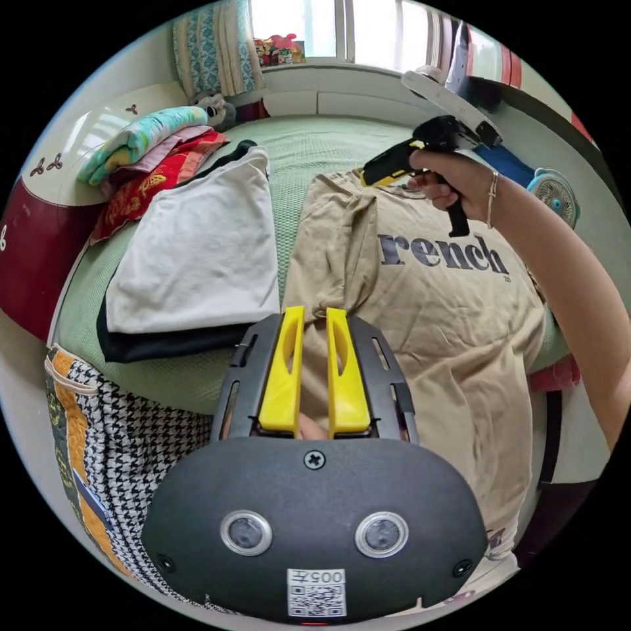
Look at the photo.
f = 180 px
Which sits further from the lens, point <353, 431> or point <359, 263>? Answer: I'd go with point <359, 263>.
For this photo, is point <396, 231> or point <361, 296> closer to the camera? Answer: Should be point <361, 296>.
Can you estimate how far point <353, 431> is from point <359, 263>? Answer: Around 24.9cm.
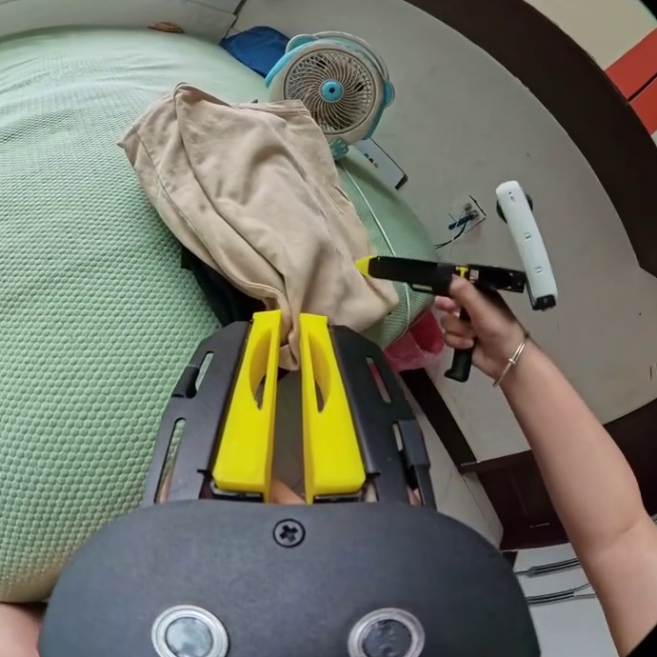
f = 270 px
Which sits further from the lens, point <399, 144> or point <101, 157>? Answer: I'd go with point <399, 144>.
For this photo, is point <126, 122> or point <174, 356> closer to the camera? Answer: Should be point <174, 356>.
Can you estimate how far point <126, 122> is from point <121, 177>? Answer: Around 17.2cm.
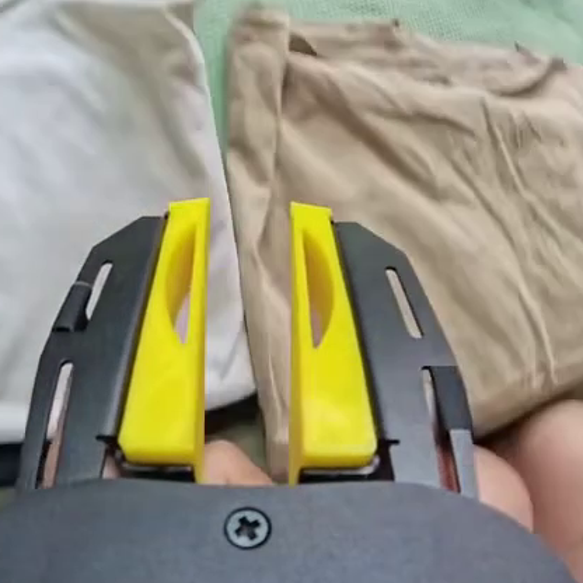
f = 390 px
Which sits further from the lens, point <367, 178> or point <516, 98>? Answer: I'd go with point <516, 98>.
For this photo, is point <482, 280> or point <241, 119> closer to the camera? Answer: Should be point <241, 119>.
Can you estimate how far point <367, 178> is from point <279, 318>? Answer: Around 13.9cm.
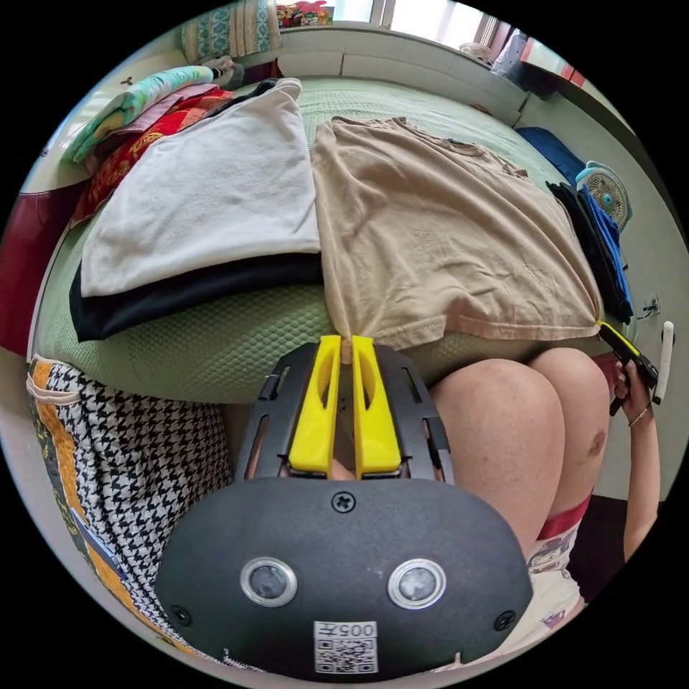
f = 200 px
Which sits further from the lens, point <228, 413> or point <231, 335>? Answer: I'd go with point <228, 413>.
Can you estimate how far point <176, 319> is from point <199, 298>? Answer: Around 5.0cm.
